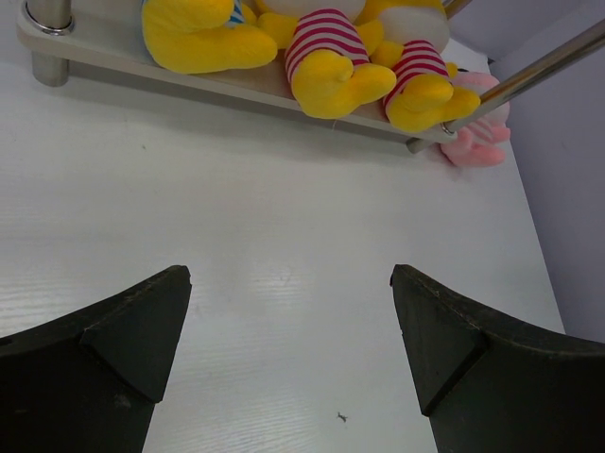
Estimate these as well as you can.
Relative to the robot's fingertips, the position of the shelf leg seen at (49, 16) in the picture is higher.
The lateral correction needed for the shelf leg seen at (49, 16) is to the left.
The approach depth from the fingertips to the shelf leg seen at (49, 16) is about 7.4 in.
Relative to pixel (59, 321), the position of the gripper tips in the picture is higher.
